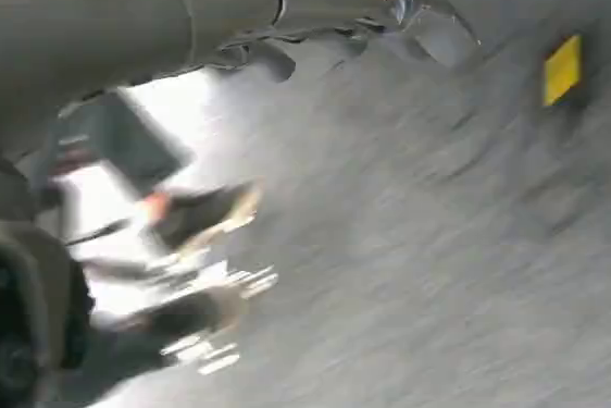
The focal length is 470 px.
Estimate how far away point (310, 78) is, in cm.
122.8
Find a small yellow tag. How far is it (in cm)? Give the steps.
Location: (561, 65)
Edges: (545, 70), (581, 70)
Apparent span = 581 - 545 = 36 px
Physical span ~ 5.2 cm
Distance from the camera = focal length * physical span / apparent span = 470 * 5.2 / 36 = 67.9 cm
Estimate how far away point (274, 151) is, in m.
1.24
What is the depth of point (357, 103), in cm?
104.5
